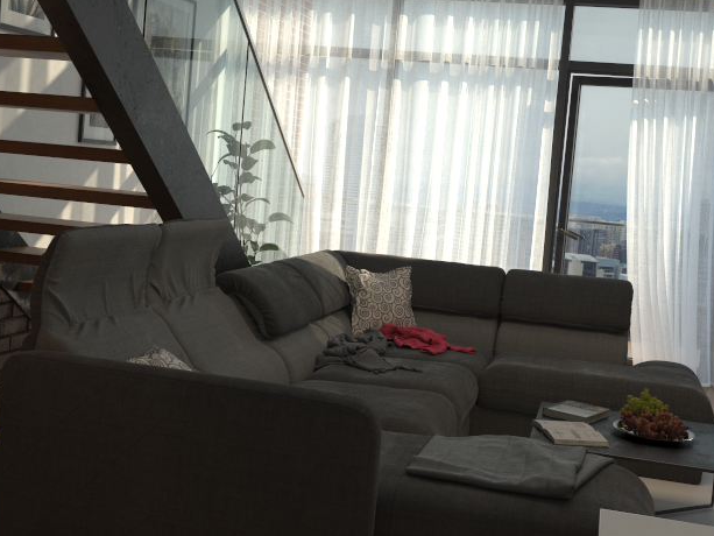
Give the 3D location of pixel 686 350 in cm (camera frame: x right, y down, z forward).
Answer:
(208, 52, 653)

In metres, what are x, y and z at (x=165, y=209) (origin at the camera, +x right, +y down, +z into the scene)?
(-0.74, -0.23, 3.97)

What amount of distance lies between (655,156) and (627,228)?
50 cm

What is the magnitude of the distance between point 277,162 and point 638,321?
2.66m

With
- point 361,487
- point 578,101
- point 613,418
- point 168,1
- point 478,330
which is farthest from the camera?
point 578,101

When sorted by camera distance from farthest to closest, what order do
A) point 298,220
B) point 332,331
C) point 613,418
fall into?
point 298,220
point 332,331
point 613,418

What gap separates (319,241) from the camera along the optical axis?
7188mm

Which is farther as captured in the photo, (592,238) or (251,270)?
(592,238)

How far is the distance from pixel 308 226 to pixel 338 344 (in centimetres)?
274

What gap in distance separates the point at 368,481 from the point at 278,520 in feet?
0.83

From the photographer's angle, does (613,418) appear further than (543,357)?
No

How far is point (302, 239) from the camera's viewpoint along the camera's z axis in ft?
23.6

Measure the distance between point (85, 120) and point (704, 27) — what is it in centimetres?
384

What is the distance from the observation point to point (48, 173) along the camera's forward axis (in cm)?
528

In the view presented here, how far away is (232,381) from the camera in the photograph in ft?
8.81

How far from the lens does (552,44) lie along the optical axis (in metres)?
6.70

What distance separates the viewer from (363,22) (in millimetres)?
7089

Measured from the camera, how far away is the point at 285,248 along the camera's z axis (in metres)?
5.48

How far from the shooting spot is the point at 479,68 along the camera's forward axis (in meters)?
6.83

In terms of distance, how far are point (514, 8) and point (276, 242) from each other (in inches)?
101

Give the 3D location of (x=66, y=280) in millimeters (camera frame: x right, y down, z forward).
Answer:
(-834, 35, 2975)

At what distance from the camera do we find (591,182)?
7.16 m

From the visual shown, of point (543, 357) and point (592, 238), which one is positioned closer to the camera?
point (543, 357)
